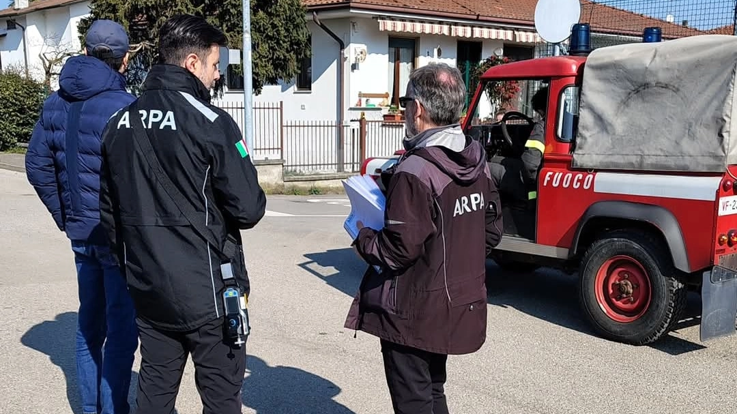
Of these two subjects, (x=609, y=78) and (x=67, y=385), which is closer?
(x=67, y=385)

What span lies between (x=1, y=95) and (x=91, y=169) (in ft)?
65.1

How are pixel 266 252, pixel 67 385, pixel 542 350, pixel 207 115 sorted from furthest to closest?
pixel 266 252
pixel 542 350
pixel 67 385
pixel 207 115

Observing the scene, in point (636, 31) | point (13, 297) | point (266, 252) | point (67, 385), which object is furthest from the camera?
point (636, 31)

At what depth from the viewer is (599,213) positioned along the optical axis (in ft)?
17.9

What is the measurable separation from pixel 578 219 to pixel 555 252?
37 cm

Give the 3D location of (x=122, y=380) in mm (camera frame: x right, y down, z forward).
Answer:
(-1193, 841, 3469)

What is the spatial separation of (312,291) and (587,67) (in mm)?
3208

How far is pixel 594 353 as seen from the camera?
5.23m

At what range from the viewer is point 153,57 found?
1725 cm

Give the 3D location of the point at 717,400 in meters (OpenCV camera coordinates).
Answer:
(2.15, 1.19, 4.41)

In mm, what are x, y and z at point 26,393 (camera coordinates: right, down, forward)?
(-2050, 1118, 4293)

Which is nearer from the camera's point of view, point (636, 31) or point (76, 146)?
point (76, 146)

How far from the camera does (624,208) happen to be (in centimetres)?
532

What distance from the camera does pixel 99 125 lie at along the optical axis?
10.9 ft

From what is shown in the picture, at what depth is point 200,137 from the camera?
262cm

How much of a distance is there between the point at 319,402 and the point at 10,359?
223 cm

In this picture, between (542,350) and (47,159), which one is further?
(542,350)

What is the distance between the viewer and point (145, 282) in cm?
273

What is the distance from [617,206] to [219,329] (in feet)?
11.8

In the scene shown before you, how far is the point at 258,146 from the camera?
17.2 m

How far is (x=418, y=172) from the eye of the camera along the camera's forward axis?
8.91 ft

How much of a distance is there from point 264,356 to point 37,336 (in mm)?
1785
